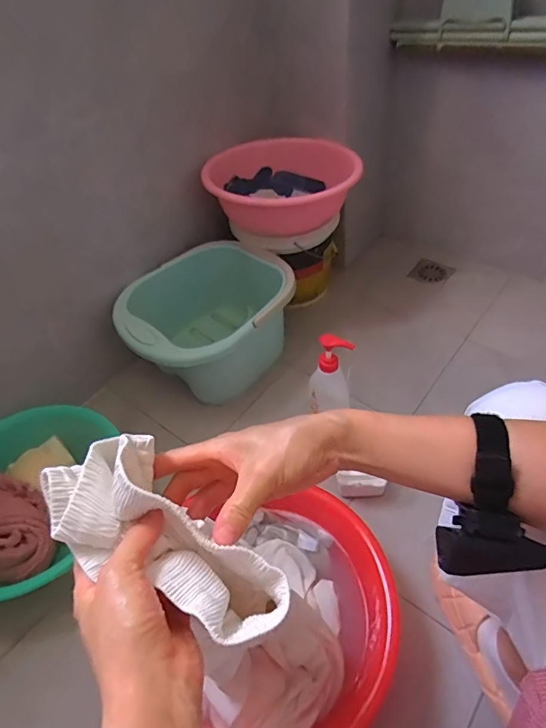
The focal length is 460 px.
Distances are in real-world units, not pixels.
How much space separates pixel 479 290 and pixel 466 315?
0.124m

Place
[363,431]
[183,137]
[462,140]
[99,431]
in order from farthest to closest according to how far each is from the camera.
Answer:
[462,140] > [183,137] > [99,431] > [363,431]

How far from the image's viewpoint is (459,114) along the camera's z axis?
42.88 inches

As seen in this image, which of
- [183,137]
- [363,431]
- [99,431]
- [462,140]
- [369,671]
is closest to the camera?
[363,431]

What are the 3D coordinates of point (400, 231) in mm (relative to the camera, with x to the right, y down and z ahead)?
(391, -408, 1418)

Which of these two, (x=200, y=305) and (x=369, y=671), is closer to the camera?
(x=369, y=671)

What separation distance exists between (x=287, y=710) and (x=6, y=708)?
1.508ft

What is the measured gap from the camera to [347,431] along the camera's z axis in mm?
355

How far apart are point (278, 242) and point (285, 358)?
0.894ft

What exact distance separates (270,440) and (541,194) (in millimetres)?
1146

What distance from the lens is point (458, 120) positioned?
1.102 m

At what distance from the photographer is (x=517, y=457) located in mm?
325

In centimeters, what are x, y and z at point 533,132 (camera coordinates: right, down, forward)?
(58.8, -52.2, 104.0)

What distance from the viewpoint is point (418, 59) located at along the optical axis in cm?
102.2

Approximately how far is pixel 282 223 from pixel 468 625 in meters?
0.813

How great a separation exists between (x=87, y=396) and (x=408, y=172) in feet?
3.393

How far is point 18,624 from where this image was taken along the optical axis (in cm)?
79.4

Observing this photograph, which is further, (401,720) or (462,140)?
(462,140)

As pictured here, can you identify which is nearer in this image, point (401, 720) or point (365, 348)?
point (401, 720)

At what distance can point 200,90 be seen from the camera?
104.3 cm

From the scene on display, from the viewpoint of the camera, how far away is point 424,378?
1084mm

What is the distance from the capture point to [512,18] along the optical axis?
0.896 metres

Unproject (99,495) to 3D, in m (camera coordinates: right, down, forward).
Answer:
(-0.124, 0.094, 0.331)
